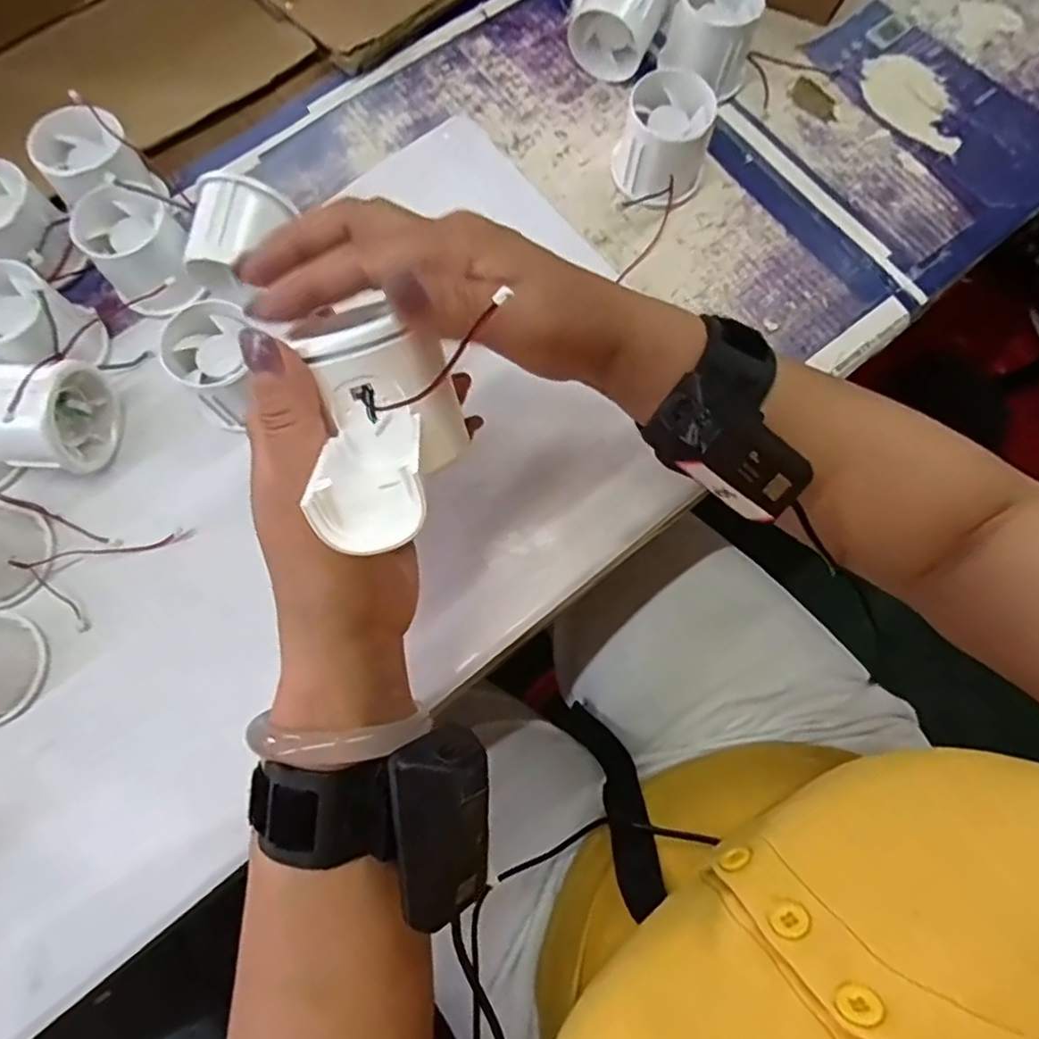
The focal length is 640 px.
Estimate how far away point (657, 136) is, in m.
0.36
